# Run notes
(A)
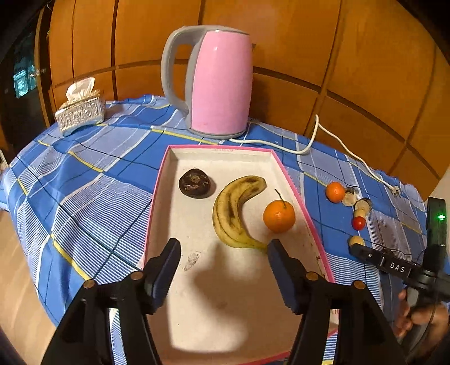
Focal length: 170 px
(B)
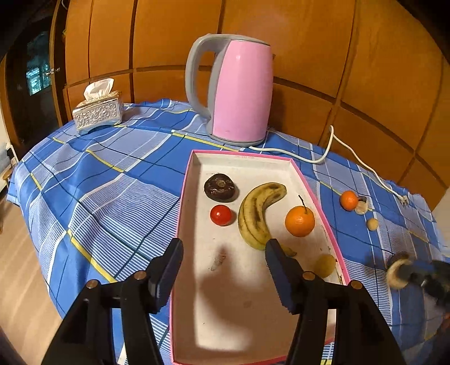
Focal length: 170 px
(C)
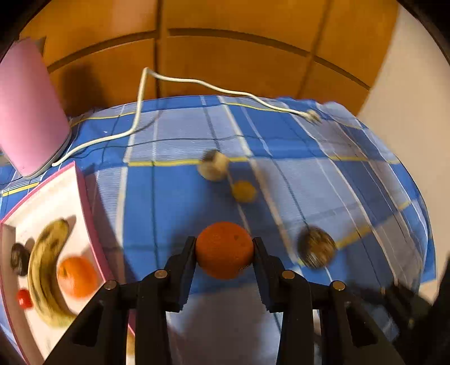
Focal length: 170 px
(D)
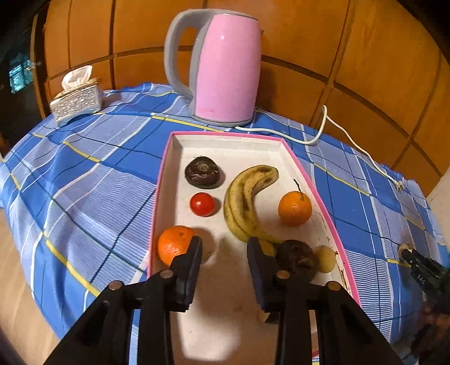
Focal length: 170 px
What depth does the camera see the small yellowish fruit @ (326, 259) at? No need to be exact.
148 mm
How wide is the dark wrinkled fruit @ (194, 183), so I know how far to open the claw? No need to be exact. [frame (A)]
43 mm
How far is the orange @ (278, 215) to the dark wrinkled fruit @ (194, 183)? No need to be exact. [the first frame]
113 mm
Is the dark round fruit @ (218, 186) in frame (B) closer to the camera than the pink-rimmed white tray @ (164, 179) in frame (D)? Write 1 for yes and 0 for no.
0
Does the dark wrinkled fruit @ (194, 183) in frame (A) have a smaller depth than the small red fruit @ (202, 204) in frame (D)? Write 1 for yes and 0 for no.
0
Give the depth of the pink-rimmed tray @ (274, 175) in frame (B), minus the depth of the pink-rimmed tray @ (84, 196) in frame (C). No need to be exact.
156 mm
